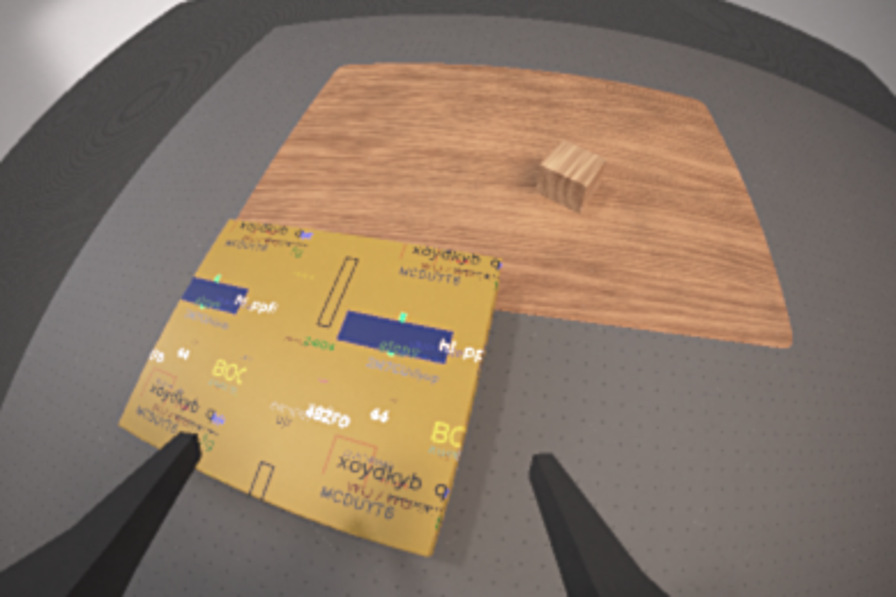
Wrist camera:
Q: How far away along the pointing direction is the box located at [325, 374] from the gripper fingertips?
A: 0.090 m.
Q: How big is the sideways gap from the hand to the box located at [325, 374], and which way?
A: Left 0.027 m.
Q: What's the sideways correction so the jaws line up with the block located at [570, 176]?
A: Right 0.125 m.
